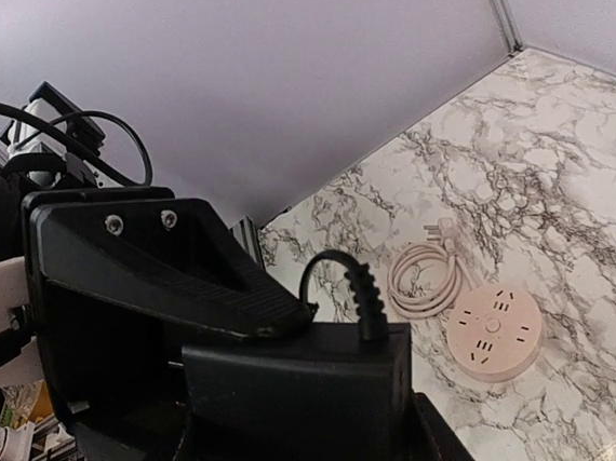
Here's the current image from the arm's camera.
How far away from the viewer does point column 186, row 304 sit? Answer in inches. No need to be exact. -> 3 in
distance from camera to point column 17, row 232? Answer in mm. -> 148 mm
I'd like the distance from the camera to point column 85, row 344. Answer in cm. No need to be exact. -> 11 cm
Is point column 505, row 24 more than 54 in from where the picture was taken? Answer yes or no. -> No
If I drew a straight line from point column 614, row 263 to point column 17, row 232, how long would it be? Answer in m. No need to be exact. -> 0.51 m
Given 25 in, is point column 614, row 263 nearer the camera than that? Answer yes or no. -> Yes
